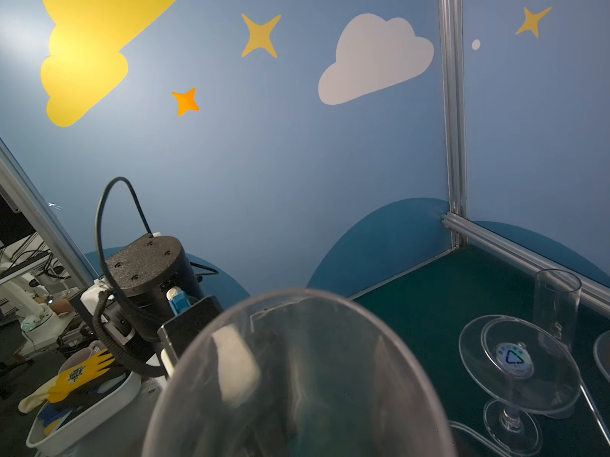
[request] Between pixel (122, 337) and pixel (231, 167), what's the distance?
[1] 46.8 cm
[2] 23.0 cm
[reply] [1] 46.8 cm
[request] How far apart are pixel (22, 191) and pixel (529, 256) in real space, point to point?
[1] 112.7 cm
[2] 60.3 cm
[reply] [1] 112.7 cm
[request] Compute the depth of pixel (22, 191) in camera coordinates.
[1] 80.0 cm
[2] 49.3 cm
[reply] [2] 49.3 cm
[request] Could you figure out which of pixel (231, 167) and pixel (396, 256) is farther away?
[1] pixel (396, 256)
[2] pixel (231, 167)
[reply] [1] pixel (396, 256)
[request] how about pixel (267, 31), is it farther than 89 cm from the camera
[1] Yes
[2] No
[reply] [2] No
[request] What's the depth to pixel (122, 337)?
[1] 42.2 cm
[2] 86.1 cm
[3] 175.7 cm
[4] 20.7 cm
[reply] [4] 20.7 cm
